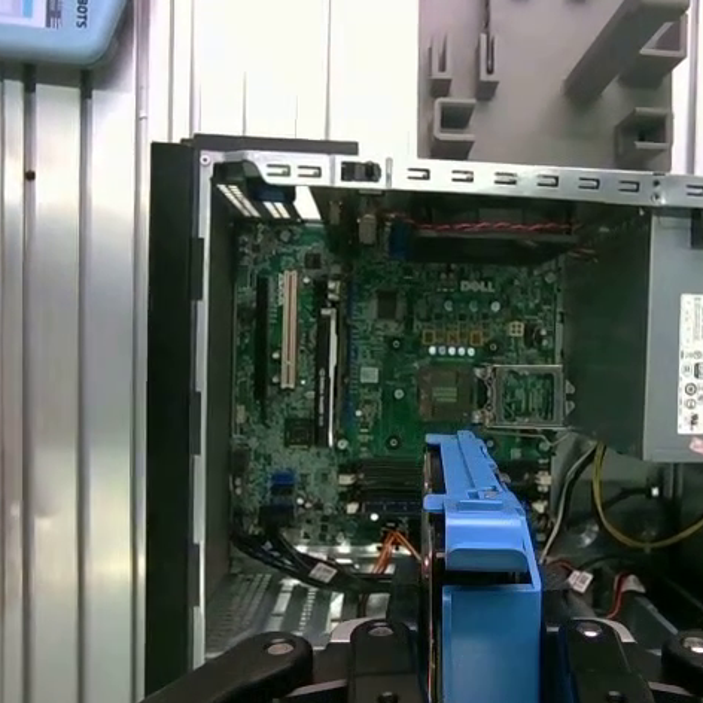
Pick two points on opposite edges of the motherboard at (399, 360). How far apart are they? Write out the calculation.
True span ≈ 22.1 cm
Opposite edges: (396, 526), (403, 227)
Span in the image = √((403 − 396)² + (526 − 227)²) = 299 px
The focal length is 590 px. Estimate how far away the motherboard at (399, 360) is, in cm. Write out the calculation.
Depth = focal length × true span / span in the image = 590 × 22.1 / 299 = 43.6 cm
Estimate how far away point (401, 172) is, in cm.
29.3
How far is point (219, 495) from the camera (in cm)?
39.6
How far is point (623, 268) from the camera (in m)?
0.36
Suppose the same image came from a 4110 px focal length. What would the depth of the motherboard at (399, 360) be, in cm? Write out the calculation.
Depth = focal length × true span / span in the image = 4110 × 22.1 / 299 = 303.8 cm
